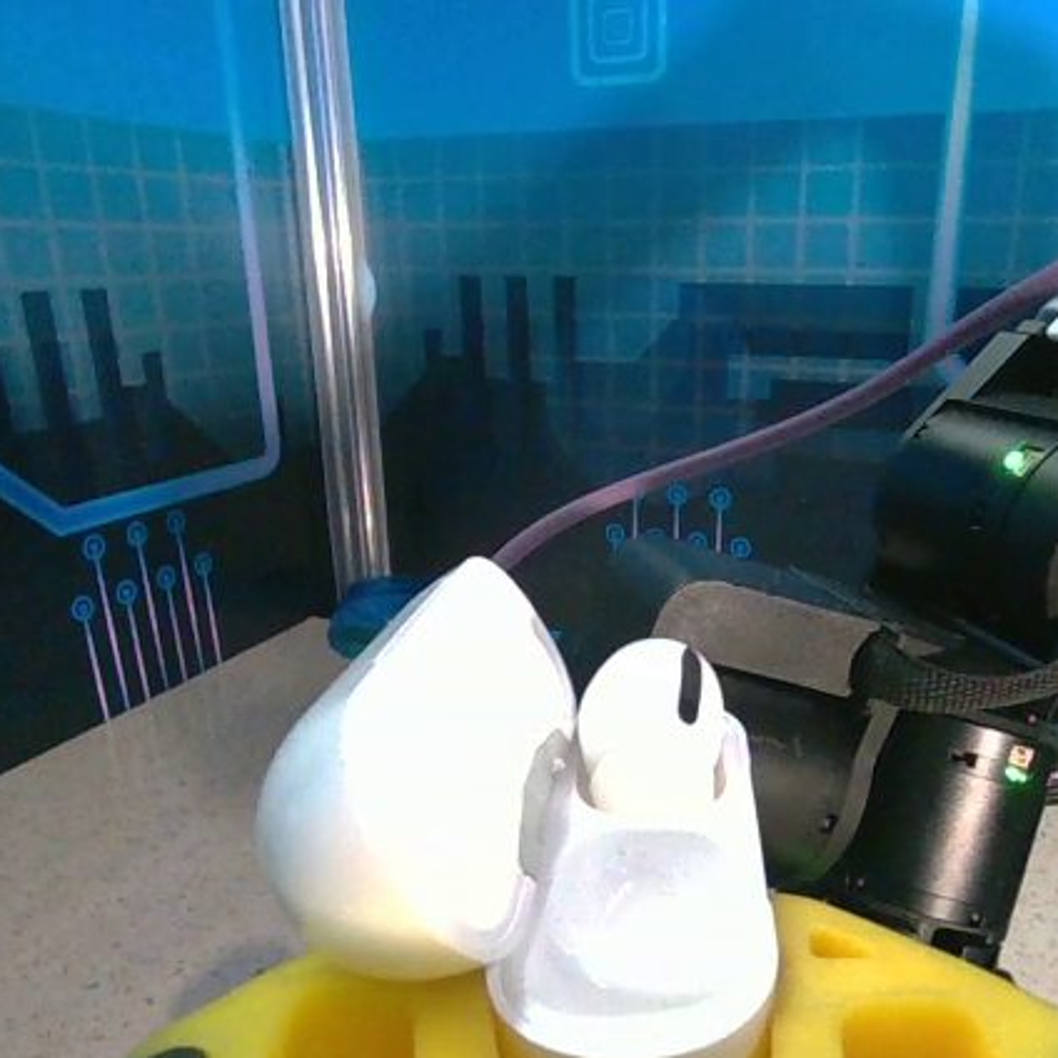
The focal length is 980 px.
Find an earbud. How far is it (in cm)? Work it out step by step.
Location: (652, 717)
Endpoints: (577, 727), (724, 727)
Apparent span = 724 - 577 = 147 px
Actual span ≈ 1.3 cm
Distance = focal length × actual span / apparent span = 980 × 1.3 / 147 = 8.7 cm
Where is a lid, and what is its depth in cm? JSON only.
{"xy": [402, 787], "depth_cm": 7.0}
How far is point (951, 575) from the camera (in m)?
0.228
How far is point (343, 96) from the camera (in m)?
0.785
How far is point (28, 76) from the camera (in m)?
0.590
